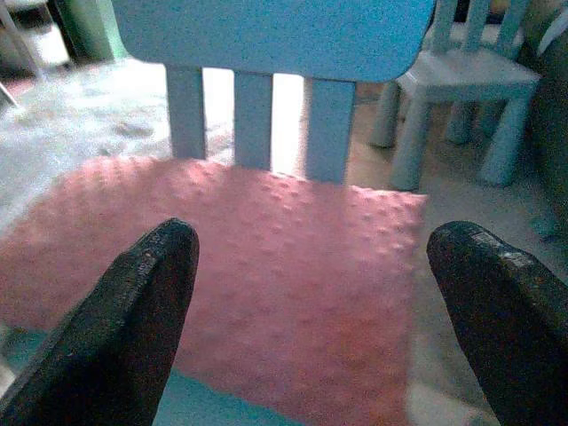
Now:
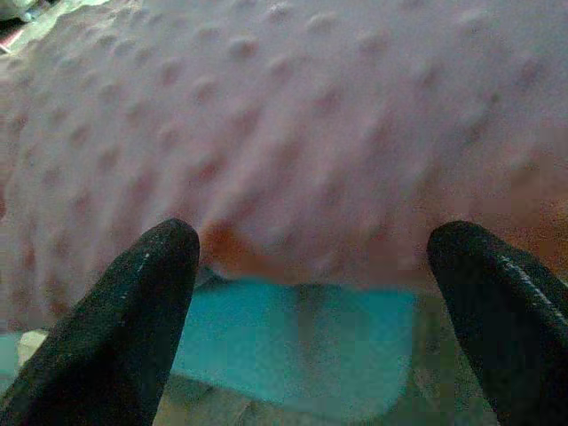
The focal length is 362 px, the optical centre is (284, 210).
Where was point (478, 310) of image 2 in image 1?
on the gripper
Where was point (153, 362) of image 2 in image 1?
on the gripper
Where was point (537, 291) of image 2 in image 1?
on the gripper
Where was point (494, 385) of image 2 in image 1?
on the gripper
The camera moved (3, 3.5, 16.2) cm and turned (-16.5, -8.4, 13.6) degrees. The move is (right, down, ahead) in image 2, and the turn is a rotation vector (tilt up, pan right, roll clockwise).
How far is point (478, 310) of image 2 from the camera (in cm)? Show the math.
Same point in image 1: it moves with the camera, so can't triangulate
Depth ≈ 7.9 cm
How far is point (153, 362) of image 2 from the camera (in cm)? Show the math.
Same point in image 1: it moves with the camera, so can't triangulate
Depth ≈ 7.0 cm
